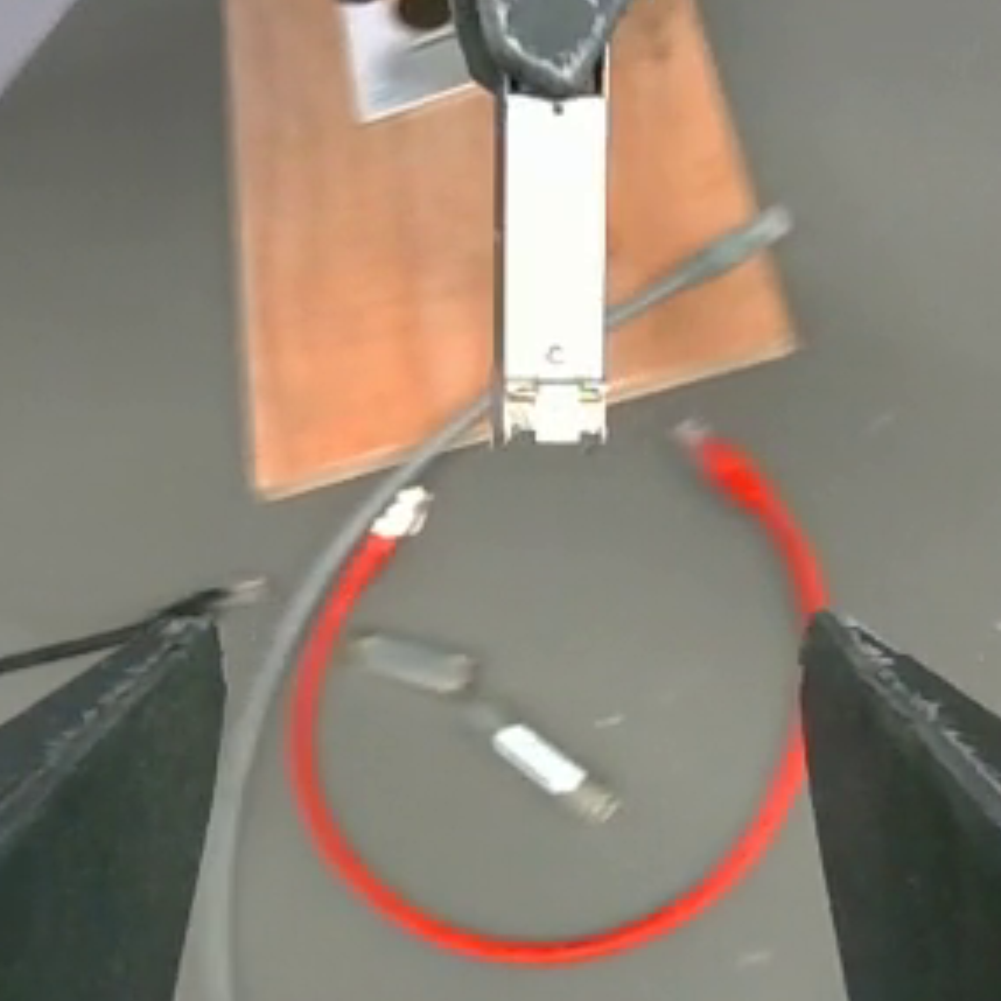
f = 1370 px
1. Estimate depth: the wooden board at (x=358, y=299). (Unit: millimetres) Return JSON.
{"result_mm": 585}
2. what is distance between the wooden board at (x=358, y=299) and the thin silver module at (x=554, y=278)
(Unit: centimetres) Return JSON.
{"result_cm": 41.6}
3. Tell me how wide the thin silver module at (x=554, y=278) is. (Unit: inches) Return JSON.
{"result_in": 0.5}
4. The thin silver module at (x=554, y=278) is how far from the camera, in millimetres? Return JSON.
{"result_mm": 177}
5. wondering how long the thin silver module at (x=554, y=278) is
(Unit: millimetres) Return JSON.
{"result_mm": 44}
